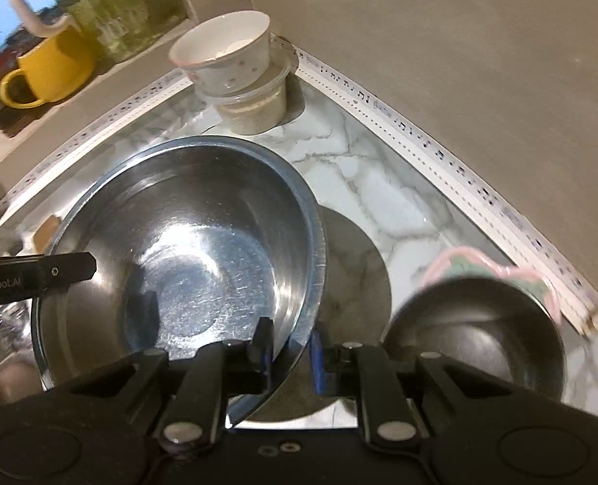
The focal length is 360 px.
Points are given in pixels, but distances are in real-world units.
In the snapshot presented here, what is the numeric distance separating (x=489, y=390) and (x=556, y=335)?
6.67 inches

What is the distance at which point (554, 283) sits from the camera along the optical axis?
21.7 cm

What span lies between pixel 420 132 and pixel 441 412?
0.883 feet

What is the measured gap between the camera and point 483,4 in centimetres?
15.0

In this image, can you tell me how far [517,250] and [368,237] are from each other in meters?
0.138

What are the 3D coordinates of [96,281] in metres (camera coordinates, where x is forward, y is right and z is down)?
(0.210, -0.132, 0.025)

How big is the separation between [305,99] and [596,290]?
1.220ft

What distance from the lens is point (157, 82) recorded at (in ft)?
1.357

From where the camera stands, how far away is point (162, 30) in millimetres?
381

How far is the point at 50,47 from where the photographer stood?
0.298 meters

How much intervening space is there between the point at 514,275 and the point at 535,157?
3.16 inches

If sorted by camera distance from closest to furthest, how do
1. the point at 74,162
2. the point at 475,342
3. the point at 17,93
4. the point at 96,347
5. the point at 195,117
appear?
the point at 96,347 < the point at 475,342 < the point at 17,93 < the point at 74,162 < the point at 195,117

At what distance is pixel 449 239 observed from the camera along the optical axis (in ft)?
1.017

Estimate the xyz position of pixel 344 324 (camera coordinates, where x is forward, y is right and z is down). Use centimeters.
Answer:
(29.4, 3.8, 6.8)

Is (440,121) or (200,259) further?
(440,121)

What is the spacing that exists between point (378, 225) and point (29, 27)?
0.422 metres

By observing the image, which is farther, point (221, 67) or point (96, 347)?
point (221, 67)

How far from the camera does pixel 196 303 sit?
209 millimetres

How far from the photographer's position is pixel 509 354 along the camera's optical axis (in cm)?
21.7

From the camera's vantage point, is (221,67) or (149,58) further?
(149,58)

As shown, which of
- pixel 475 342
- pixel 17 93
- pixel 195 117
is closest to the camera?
pixel 475 342

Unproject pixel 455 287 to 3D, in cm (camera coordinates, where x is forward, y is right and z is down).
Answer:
(22.0, 10.2, 2.9)

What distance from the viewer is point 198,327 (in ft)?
0.660
